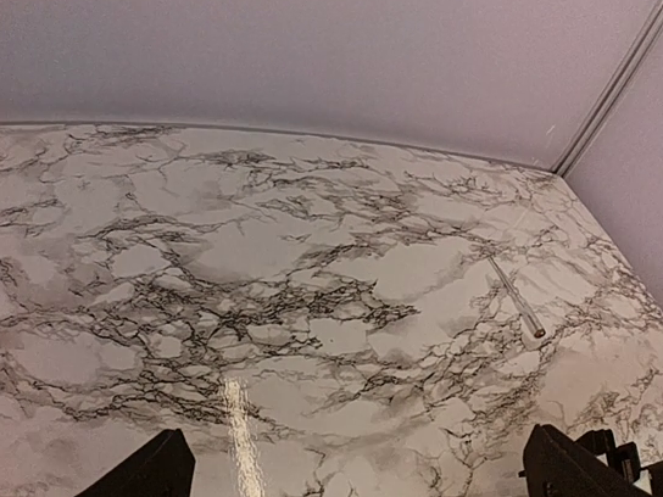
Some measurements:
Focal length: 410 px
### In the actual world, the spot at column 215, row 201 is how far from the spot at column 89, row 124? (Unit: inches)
I'd say 9.3 in.

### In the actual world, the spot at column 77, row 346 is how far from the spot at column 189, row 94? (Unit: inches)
I'd say 15.3 in.

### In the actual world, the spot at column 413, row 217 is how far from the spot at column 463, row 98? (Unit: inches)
I'd say 11.1 in.

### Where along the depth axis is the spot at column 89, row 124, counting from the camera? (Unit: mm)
It's roughly 485 mm from the lens.

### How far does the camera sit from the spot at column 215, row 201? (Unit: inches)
Looks like 17.9 in.

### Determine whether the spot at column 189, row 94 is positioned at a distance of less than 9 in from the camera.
no

